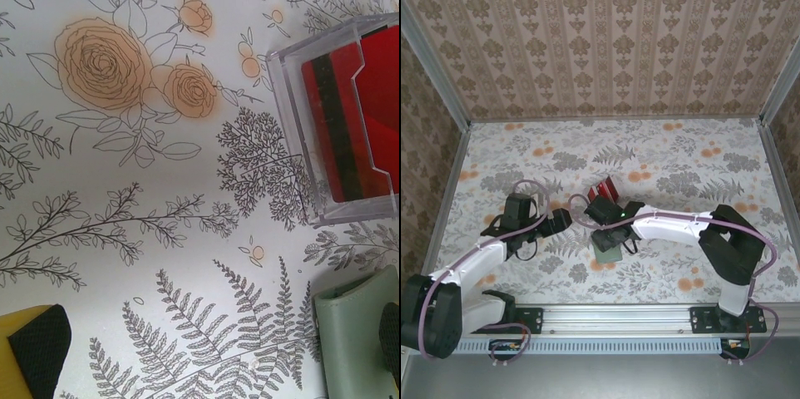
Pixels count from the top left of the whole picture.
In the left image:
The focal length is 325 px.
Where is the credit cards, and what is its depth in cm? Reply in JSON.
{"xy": [381, 116], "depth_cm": 17.1}
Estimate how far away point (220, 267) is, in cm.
16.2
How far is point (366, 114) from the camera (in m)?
0.17
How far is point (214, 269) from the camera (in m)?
0.16
